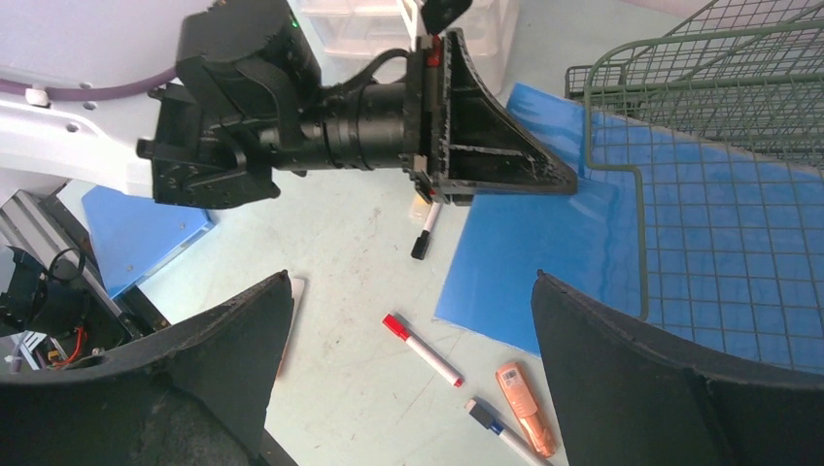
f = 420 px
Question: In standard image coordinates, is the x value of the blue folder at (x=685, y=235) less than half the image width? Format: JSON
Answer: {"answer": "no"}

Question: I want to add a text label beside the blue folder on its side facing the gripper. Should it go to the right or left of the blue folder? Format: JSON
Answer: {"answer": "left"}

